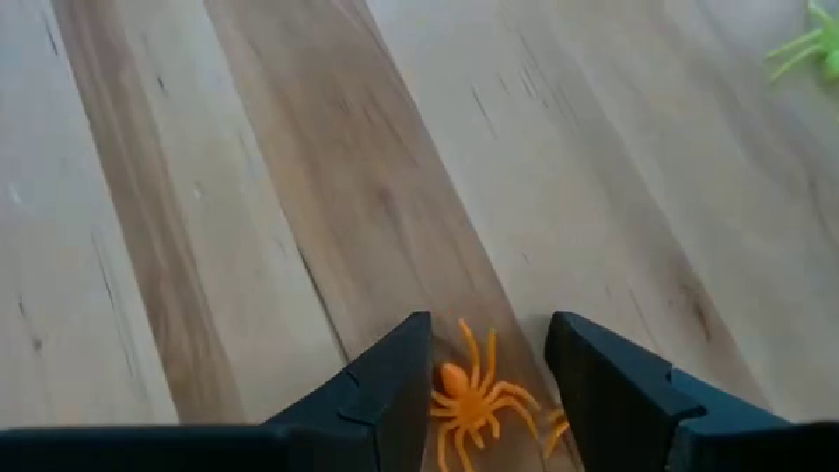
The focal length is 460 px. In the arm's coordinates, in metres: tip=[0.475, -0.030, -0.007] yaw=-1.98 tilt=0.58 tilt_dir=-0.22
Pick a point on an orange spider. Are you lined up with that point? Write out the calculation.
Orange spider: pixel (471, 404)
Spot straight below the gripper: (500, 330)
Error right in the picture ≈ -0.007 m
Error up in the picture ≈ -0.017 m
Picture right, in the arm's axes = (cos(yaw), sin(yaw)) = (cos(-1.98), sin(-1.98)) = (-0.398, -0.917)
Picture up, in the arm's axes = (-sin(yaw), cos(yaw)) = (0.917, -0.398)
Move = error right · picture right + error up · picture up = -0.007 · (-0.398, -0.917) + (-0.017) · (0.917, -0.398) = (-0.013, 0.013) m
Goal = tip + move = (0.475, -0.030) + (-0.013, 0.013) = (0.462, -0.017) m
Length of the move = √((-0.013)² + 0.013²) = 0.018 m
Lined up (within 0.02 m)? 0.018 < 0.02, so yes
